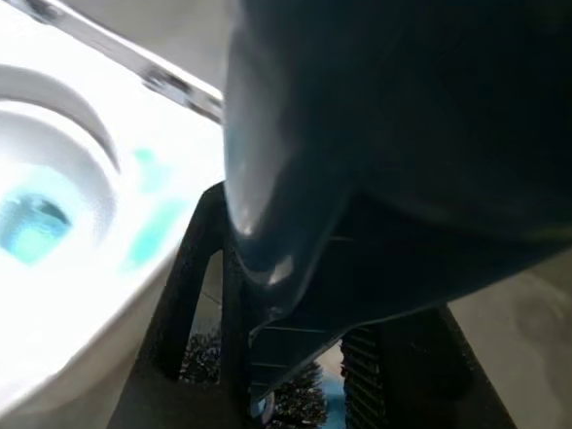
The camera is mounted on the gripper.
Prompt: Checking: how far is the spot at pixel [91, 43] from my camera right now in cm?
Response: 63.7

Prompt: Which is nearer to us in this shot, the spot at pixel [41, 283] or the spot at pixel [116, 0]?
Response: spot at pixel [116, 0]

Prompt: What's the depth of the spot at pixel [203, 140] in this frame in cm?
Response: 62.3

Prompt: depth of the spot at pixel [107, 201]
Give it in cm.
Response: 67.3

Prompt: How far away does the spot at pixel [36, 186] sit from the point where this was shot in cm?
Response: 75.2

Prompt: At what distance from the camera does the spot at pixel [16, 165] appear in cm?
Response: 73.1

